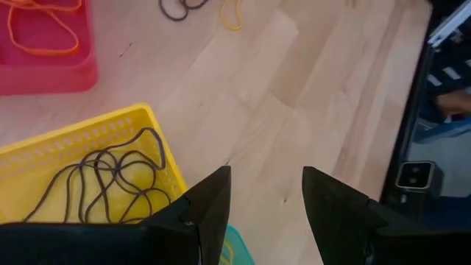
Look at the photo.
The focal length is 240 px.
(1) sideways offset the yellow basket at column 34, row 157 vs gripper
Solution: 6.8 in to the left, roughly.
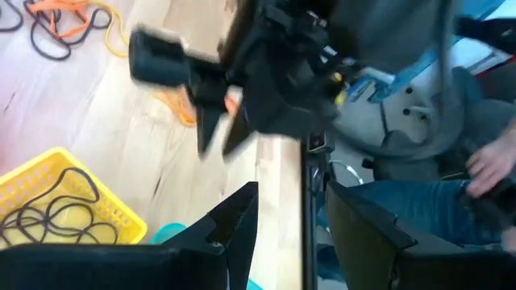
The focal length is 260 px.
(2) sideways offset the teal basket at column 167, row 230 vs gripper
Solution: 4.0 in to the left, roughly.
